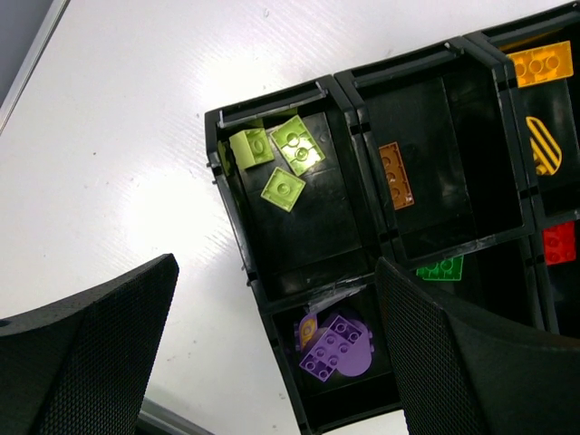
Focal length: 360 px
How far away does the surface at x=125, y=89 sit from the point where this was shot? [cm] I'd estimate 34.0cm.
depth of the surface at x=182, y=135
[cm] Somewhere near 34.9cm.
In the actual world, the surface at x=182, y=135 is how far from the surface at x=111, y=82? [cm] Around 8.3cm, point to point.
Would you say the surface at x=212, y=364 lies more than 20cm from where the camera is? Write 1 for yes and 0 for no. 1
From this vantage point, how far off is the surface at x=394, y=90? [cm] 34.5cm.
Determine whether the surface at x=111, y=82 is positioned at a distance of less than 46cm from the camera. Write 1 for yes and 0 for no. 1
